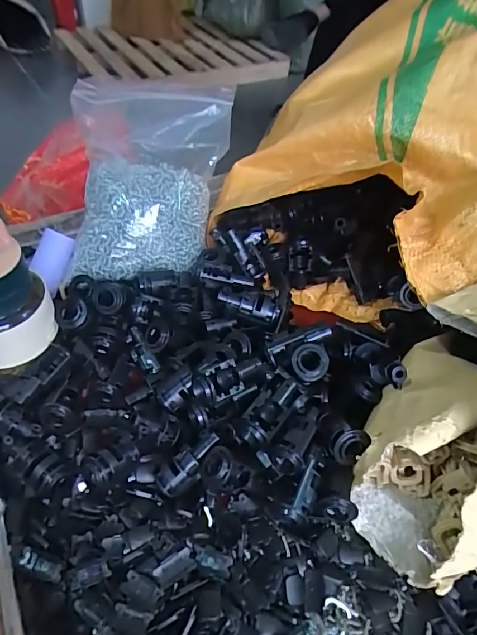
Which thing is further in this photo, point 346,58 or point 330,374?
point 346,58

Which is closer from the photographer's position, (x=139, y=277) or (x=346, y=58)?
(x=139, y=277)

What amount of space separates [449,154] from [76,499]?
39.0 cm

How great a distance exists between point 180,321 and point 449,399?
0.213 m

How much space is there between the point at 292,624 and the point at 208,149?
0.402 metres

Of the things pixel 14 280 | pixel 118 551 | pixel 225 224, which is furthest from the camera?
pixel 225 224

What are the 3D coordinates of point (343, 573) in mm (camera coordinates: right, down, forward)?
(68, 166, 279)

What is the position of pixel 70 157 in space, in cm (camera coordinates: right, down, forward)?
(-28.2, -27.0, 72.5)

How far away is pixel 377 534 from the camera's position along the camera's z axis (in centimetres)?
29.4

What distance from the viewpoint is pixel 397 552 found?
279mm

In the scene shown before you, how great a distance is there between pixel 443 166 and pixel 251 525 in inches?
12.73

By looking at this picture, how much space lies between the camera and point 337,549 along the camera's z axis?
0.956 feet

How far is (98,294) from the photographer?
368mm

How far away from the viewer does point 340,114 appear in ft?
1.262

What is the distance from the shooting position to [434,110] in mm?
358

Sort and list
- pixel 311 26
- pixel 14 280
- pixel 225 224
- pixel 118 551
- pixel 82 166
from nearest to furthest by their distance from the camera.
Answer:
pixel 118 551 → pixel 14 280 → pixel 225 224 → pixel 82 166 → pixel 311 26

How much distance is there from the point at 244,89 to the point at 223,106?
7.545 ft

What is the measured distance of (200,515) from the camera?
28.9 cm

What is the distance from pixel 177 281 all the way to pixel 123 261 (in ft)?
0.173

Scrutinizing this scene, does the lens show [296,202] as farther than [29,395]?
Yes

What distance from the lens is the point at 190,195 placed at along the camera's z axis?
0.404 metres

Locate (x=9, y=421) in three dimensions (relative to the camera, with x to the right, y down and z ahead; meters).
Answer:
(-0.167, 0.075, 0.314)

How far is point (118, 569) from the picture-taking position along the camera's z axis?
26.6cm
